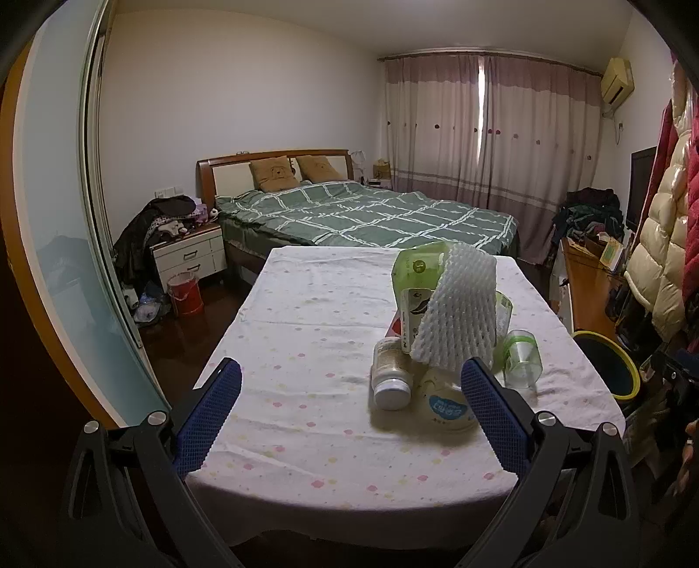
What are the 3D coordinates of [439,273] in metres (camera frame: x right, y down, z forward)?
(0.114, -0.018, 0.317)

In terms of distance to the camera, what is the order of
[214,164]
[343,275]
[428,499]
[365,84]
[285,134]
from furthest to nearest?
[365,84]
[285,134]
[214,164]
[343,275]
[428,499]

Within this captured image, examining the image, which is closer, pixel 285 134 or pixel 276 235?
pixel 276 235

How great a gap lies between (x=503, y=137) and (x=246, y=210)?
2918mm

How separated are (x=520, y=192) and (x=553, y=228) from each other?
0.570 meters

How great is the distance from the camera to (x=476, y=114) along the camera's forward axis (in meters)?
2.489

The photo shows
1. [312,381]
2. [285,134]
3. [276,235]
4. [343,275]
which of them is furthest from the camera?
[285,134]

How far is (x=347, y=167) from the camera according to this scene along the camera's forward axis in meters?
3.207

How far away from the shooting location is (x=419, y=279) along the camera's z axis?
324mm

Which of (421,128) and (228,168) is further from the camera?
(421,128)

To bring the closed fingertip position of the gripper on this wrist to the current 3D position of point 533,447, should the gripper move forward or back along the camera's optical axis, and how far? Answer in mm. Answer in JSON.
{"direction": "back", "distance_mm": 75}

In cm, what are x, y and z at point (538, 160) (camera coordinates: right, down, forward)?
(219.6, -147.0, 223.5)

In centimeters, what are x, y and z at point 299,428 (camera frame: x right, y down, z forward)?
(-5.2, 15.3, 26.5)

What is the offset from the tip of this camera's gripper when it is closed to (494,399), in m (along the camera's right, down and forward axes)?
(0.053, 0.005, -0.051)

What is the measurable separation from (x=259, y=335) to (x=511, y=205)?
10.644ft

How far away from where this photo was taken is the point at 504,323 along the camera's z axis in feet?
1.179

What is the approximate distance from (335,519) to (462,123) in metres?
3.657

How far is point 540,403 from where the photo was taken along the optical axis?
0.267 metres

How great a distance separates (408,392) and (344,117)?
3540 mm

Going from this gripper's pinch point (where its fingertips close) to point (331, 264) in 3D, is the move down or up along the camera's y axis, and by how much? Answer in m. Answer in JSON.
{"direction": "up", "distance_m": 0.093}

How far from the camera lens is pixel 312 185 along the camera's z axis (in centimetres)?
248.1

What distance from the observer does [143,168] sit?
1.582m

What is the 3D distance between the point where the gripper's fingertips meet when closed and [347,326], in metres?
0.304

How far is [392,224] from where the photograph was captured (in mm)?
1653

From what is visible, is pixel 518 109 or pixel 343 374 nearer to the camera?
pixel 343 374

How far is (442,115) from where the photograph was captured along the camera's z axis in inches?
109.20

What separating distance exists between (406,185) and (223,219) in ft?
8.204
